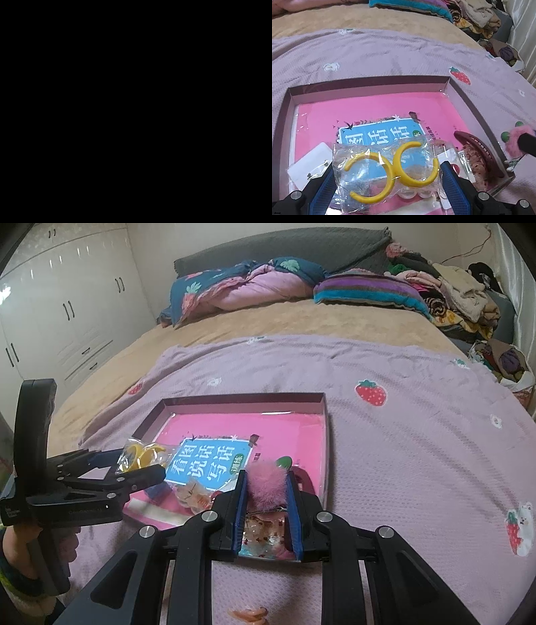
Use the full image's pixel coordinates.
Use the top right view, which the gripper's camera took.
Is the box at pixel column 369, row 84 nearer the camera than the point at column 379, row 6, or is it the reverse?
the box at pixel column 369, row 84
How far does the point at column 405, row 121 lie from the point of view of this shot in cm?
approximately 24.2 cm
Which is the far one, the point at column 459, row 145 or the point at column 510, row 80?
the point at column 510, row 80
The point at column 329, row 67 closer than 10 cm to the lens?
no
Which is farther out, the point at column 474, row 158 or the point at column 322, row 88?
the point at column 322, row 88
